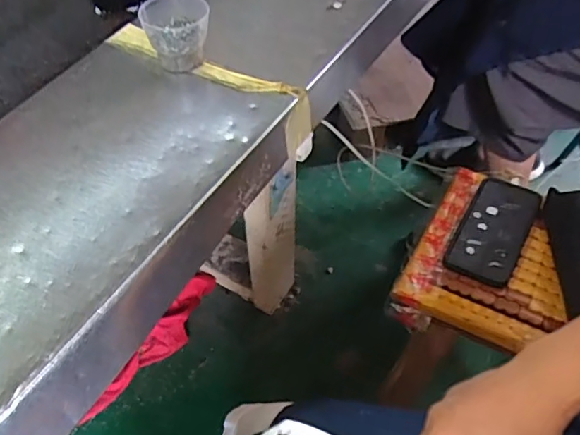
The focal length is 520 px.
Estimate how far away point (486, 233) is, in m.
0.673
